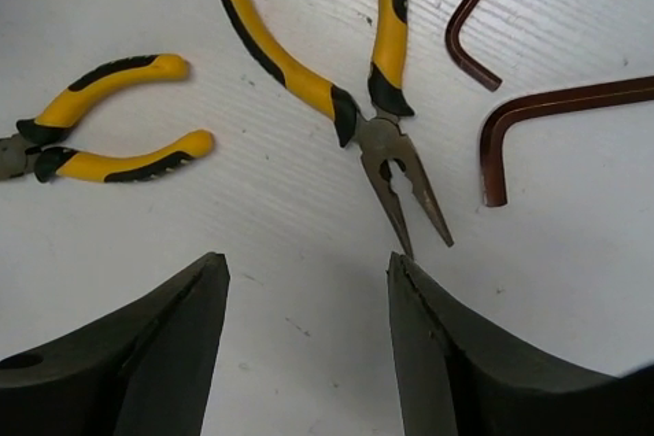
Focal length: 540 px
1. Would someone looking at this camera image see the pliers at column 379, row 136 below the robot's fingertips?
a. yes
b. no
b. no
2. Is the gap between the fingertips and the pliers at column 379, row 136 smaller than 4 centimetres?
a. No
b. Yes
a. No
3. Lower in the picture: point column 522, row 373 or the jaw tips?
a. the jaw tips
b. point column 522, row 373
b. point column 522, row 373
